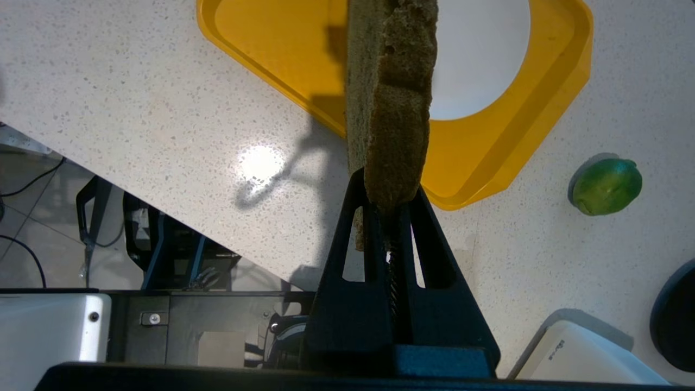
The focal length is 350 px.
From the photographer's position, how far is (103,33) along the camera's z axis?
1.188 ft

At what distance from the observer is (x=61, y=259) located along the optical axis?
1.299m

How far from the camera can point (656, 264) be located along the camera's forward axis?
0.534 metres

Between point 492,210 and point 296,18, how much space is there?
0.344 m

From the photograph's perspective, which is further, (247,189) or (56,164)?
(56,164)

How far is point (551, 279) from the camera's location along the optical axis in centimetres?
51.2

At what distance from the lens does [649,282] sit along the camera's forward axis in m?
0.539

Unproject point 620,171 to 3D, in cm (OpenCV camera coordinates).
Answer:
(33.5, -3.2, 42.3)

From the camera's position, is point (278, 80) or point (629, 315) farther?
point (629, 315)

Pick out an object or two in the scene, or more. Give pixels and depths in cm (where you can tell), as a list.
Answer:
- lime [607,185]: 42.6 cm
- yellow tray [488,163]: 44.7 cm
- bread [391,98]

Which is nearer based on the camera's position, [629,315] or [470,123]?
[470,123]

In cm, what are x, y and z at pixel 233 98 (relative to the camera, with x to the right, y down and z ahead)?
(-13.0, -11.2, 39.6)

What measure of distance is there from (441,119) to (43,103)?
1.431 feet

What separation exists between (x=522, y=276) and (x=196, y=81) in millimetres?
499

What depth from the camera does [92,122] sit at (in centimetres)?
37.9

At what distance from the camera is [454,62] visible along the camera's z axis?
16.00 inches

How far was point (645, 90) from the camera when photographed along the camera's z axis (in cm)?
46.3

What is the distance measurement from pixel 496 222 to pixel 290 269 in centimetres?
28.4
